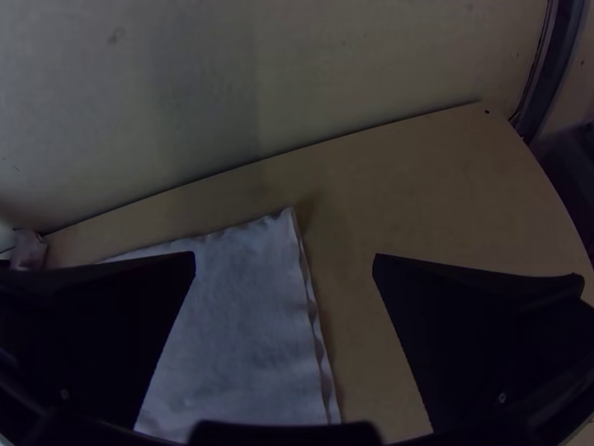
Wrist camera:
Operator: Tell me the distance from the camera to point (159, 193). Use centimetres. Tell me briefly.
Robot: Somewhere near 33.2 cm.
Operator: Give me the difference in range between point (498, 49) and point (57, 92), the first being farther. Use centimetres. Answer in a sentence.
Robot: It's 4.9 cm deeper.
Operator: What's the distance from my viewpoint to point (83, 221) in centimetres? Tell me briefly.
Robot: Roughly 32.2 cm from the viewpoint.
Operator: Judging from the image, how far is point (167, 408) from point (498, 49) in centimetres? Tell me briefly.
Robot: About 51.8 cm apart.
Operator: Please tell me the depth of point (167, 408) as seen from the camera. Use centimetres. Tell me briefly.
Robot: Around 19.4 cm.
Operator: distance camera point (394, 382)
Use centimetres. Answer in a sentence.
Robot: It's 18.5 cm away.
